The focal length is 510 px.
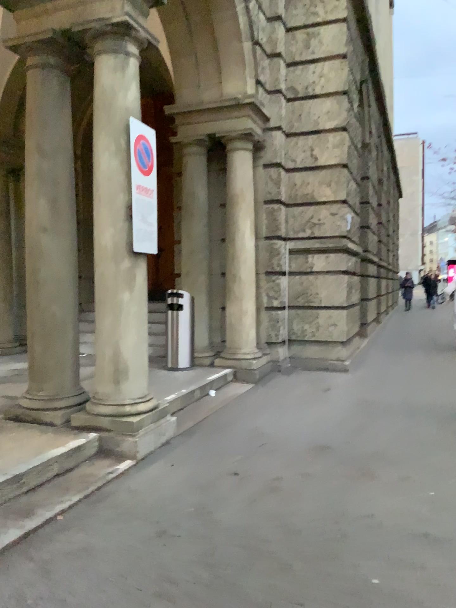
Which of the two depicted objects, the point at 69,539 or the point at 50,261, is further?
the point at 50,261

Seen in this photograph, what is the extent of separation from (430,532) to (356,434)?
1560 mm

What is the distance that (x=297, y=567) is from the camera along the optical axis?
2.37m

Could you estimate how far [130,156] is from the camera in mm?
3865

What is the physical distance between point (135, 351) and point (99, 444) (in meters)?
0.74

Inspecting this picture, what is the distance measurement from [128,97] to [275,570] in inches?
132

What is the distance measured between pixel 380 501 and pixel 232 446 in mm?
1301

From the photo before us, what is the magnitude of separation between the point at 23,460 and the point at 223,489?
1276 millimetres

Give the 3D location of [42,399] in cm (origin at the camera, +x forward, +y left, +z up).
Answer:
(414, 151, -83)

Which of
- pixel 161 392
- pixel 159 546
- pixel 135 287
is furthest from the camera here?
pixel 161 392

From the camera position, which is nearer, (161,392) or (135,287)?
(135,287)

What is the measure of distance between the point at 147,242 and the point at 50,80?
1.58 metres

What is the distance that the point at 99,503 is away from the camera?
299 cm

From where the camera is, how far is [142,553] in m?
2.48

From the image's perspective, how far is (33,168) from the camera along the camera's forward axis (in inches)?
160

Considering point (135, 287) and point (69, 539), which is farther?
point (135, 287)

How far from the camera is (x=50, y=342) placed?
4164mm

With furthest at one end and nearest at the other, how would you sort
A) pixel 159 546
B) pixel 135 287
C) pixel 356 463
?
pixel 135 287 > pixel 356 463 > pixel 159 546

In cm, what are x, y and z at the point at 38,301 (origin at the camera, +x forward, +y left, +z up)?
(416, 156, -4)

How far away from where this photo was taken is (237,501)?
3.06 metres

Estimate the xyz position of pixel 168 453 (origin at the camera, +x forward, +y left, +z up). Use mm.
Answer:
(3840, 444, -1188)

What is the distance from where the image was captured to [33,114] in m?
4.05

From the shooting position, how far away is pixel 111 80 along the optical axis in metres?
3.86
